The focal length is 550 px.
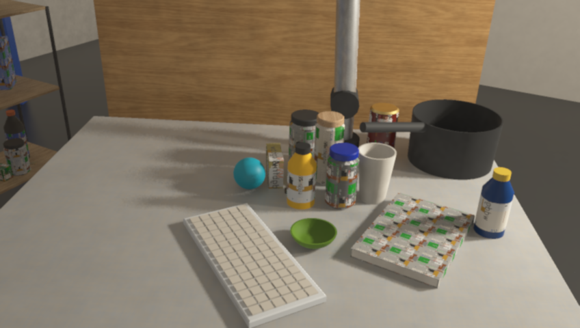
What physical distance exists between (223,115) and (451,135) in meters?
0.69

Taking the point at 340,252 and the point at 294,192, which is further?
the point at 294,192

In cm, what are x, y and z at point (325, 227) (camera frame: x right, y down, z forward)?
(6.5, 11.6, 100.8)

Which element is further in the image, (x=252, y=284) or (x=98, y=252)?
(x=98, y=252)

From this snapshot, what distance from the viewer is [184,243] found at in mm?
976

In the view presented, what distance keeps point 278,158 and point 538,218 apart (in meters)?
1.71

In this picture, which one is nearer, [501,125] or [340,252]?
[340,252]

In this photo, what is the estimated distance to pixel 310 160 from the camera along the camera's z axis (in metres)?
1.05

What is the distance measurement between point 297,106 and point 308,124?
1.272 ft

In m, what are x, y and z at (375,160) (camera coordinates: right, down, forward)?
(0.164, -0.007, 1.052)

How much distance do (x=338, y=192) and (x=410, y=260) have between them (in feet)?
0.69

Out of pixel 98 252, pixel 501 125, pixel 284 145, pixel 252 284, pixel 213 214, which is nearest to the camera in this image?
pixel 252 284

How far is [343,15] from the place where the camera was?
116.7 centimetres

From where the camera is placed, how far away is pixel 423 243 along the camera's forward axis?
964 millimetres

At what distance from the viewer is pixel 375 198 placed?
1.10 m

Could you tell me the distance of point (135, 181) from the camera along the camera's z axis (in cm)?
116.8

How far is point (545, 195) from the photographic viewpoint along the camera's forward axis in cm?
258.4

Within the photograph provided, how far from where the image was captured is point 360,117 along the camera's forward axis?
1566mm

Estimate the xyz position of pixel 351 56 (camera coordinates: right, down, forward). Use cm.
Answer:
(13.5, -23.7, 120.7)

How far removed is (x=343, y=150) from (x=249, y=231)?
0.773 feet

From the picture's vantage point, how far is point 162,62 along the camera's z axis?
1528 millimetres

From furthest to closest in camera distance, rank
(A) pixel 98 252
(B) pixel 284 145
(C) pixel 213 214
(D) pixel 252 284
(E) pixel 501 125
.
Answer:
(B) pixel 284 145
(E) pixel 501 125
(C) pixel 213 214
(A) pixel 98 252
(D) pixel 252 284

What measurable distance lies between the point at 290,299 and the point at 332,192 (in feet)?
0.98
